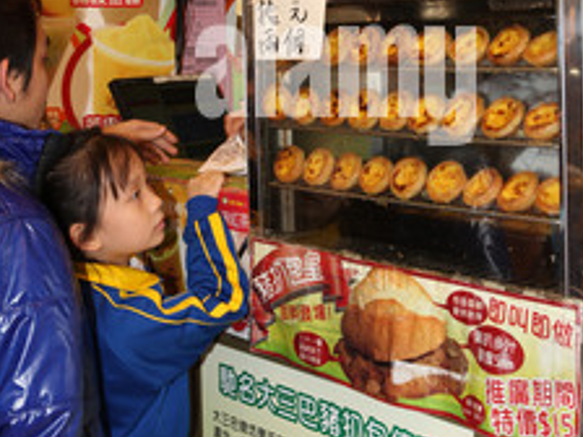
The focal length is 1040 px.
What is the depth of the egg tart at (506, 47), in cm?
211.1
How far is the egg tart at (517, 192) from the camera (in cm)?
209.8
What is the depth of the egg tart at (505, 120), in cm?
212.3
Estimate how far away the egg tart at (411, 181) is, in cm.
238.3
